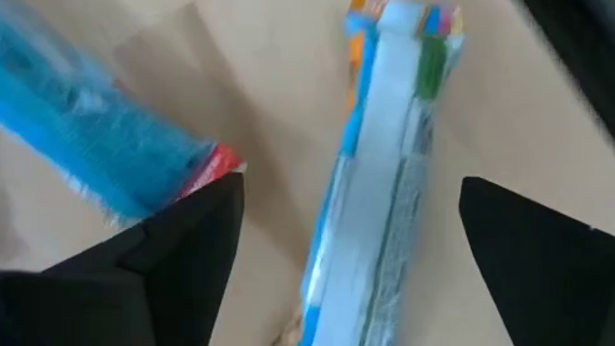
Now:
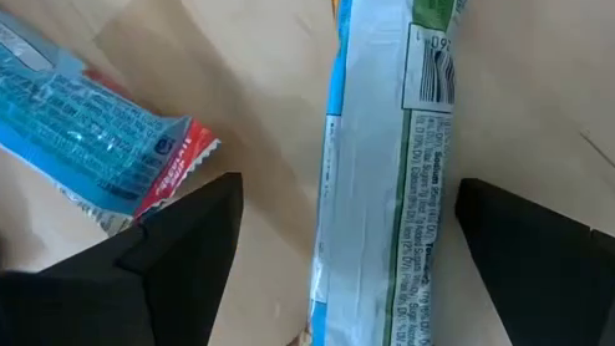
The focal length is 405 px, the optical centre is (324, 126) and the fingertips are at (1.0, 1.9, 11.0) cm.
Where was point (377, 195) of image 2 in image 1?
[372, 221]
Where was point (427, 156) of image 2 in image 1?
[411, 195]
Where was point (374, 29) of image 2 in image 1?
[385, 95]
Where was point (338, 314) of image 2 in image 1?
[329, 315]
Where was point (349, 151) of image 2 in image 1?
[355, 184]
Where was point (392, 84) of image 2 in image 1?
[393, 139]
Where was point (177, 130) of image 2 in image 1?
[204, 150]
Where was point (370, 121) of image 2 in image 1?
[374, 164]
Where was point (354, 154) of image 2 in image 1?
[359, 186]
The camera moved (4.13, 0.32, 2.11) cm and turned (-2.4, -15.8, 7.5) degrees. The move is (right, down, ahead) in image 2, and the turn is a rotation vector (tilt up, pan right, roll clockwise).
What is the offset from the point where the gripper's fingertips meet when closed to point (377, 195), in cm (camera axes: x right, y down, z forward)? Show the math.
In image 1: (372, 221)
Lens distortion: small
Corrected for the turn = (372, 221) rotated by (2.4, 15.8, -7.5) degrees = (503, 195)
Shift in x = 503 - 377 = 126 px
Pixels from centre = 503 - 324 = 179 px
Depth = (focal length × move right - pixels from centre × move ahead) / shift = (405 × 4.13 - 179 × 2.11) / 126 = (1672.65 - 377.69) / 126 = 1294.96 / 126 = 10.3 cm
Right of the camera = (x - centre x) × depth / focal length = (377 - 324) × 10.3 / 405 = 1.3 cm
Down from the camera = (y - centre y) × depth / focal length = (195 - 126) × 10.3 / 405 = 1.8 cm
From the fingertips = (right, down, depth) - fingertips = (1.3, 1.8, 10.3) - (1.0, 1.9, 11.0) = (0.3, -0.1, -0.7) cm
Is that point where the fingertips would close? yes
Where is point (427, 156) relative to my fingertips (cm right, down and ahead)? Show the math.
In image 1: (411, 195)
Lens distortion: small
Corrected for the turn = (411, 195) rotated by (2.4, 15.8, -7.5) degrees = (546, 163)
Shift in x = 546 - 427 = 119 px
Pixels from centre = 546 - 324 = 222 px
Depth = (focal length × move right - pixels from centre × move ahead) / shift = (405 × 4.13 - 222 × 2.11) / 119 = (1672.65 - 468.42) / 119 = 1204.23 / 119 = 10.1 cm
Right of the camera = (x - centre x) × depth / focal length = (427 - 324) × 10.1 / 405 = 2.6 cm
Down from the camera = (y - centre y) × depth / focal length = (156 - 126) × 10.1 / 405 = 0.7 cm
From the fingertips = (right, down, depth) - fingertips = (2.6, 0.7, 10.1) - (1.0, 1.9, 11.0) = (1.6, -1.2, -0.9) cm
Is that point where the fingertips would close? maybe
